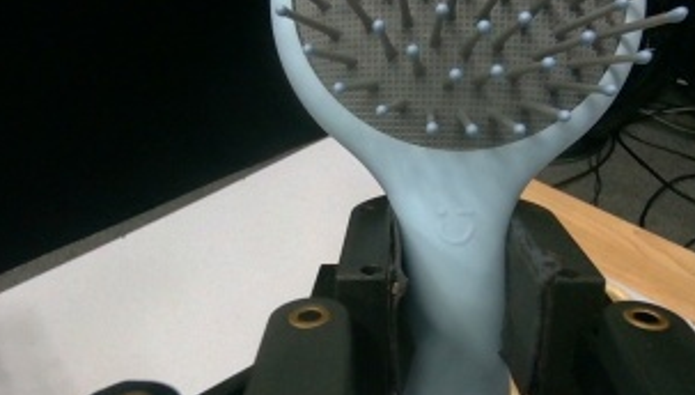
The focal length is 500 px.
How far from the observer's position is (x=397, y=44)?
81 mm

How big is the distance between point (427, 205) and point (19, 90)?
0.940m

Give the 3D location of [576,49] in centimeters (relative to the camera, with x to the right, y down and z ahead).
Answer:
(3.8, -2.4, 7.9)

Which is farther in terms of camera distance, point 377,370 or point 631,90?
point 631,90

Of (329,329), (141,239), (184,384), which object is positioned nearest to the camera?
(329,329)

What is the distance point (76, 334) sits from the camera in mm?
384

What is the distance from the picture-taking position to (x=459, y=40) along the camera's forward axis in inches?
3.16

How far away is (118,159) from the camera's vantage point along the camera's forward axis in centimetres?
98.4

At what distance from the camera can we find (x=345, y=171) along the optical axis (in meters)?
0.519

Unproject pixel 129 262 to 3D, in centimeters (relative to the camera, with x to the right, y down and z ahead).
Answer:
(-18.3, 5.6, 44.2)

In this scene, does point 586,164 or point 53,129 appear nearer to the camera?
point 53,129

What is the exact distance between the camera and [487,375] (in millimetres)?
85

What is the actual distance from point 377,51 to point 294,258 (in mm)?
353

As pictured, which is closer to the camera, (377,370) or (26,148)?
(377,370)

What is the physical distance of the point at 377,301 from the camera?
0.068 m

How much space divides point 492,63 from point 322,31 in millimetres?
28

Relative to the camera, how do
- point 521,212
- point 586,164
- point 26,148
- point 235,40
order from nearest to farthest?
point 521,212, point 26,148, point 235,40, point 586,164

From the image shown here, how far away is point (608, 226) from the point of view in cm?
43.6

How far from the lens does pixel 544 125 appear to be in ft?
0.259

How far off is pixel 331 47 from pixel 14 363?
39.1 centimetres

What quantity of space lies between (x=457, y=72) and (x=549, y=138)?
19 mm

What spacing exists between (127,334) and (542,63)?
37.6 cm

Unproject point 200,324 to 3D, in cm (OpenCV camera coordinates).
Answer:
(-10.6, 9.4, 37.6)
